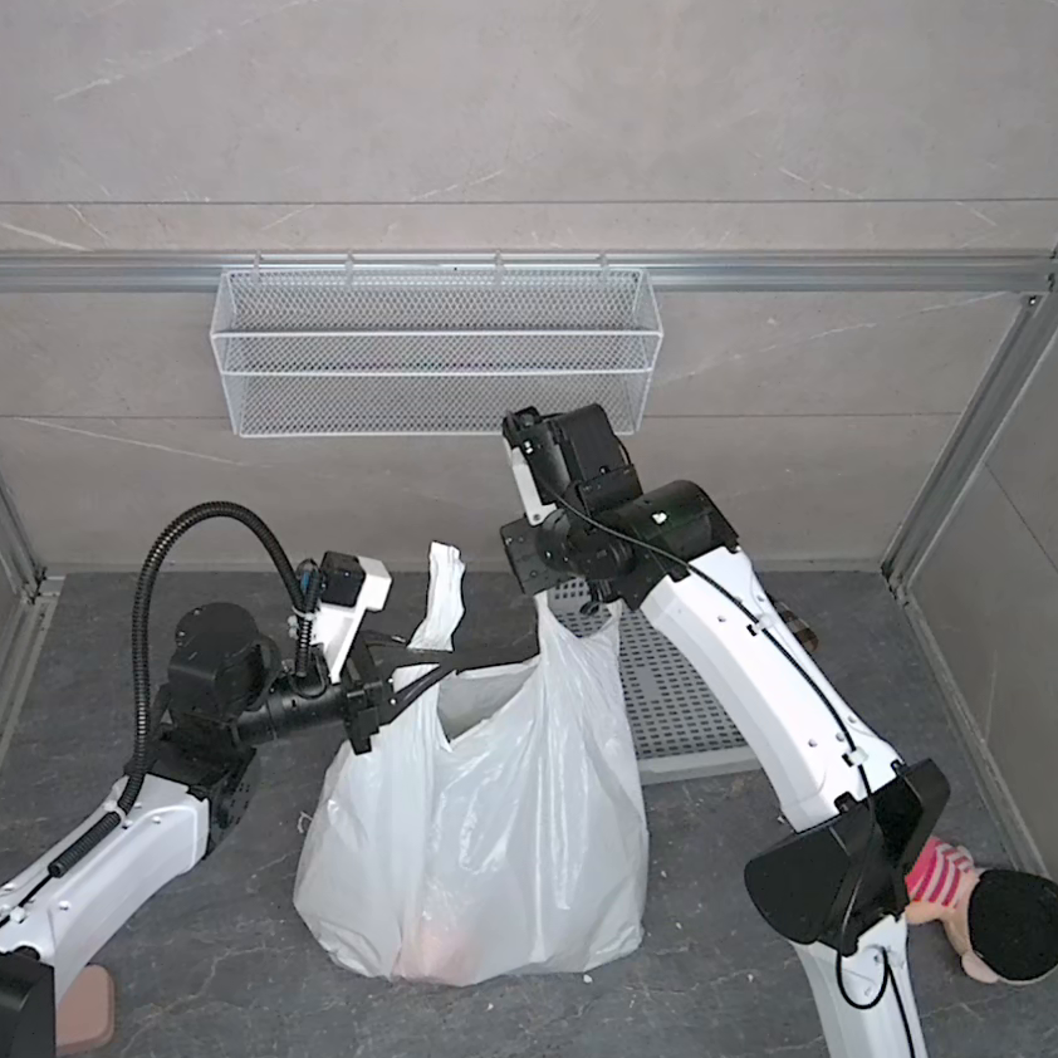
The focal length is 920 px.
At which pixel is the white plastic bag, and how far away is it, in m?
(486, 824), 0.820 m
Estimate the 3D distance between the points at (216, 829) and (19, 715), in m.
0.57
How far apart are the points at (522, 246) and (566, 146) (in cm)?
10.3
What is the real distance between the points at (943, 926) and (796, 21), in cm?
83.8
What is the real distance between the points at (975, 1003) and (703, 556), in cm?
59.2
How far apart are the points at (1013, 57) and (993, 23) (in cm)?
3.8
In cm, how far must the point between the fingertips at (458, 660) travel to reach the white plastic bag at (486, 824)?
17.1
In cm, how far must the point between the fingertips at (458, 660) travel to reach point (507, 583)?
9.3
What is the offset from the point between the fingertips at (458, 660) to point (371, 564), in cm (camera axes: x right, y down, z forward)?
-6.7, -7.2, -6.1
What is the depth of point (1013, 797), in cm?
107.6
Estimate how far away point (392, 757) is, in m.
0.76
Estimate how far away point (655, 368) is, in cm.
89.4
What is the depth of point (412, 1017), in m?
0.86
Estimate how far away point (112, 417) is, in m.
1.09
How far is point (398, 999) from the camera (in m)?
0.87
